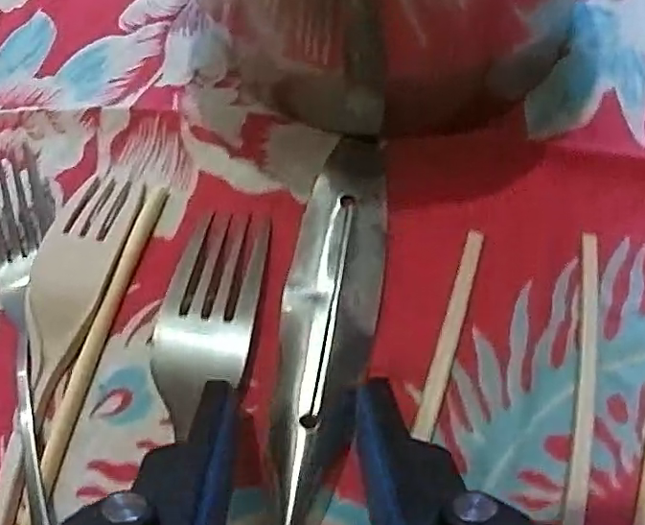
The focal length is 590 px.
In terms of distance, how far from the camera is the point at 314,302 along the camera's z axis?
0.441ft

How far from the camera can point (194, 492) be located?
8.4 cm

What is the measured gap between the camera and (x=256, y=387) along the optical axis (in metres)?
0.136

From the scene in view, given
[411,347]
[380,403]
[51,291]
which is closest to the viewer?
[380,403]

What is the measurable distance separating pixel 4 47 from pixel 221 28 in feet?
0.416

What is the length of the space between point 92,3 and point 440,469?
0.210 metres

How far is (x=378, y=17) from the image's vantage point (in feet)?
0.376

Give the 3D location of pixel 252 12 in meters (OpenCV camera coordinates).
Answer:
(-0.015, -0.056, 0.124)

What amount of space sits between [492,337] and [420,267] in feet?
0.079

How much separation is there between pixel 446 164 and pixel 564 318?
0.050 meters

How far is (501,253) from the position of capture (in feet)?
0.450

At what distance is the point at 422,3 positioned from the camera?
0.362ft

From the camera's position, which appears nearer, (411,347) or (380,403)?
(380,403)

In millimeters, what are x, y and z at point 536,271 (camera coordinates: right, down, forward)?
(51, 2, 134)

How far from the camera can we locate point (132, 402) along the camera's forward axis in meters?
0.140

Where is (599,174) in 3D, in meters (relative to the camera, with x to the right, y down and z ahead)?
(0.072, -0.023, 0.140)

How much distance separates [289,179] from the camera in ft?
0.509

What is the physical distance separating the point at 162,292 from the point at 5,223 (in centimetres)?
6.7

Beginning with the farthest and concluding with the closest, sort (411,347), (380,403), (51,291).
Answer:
(51,291) > (411,347) > (380,403)

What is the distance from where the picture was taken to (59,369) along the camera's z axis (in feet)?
0.479

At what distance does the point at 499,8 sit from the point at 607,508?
0.368ft

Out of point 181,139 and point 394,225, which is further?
point 181,139

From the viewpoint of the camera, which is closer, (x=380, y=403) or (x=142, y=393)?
(x=380, y=403)
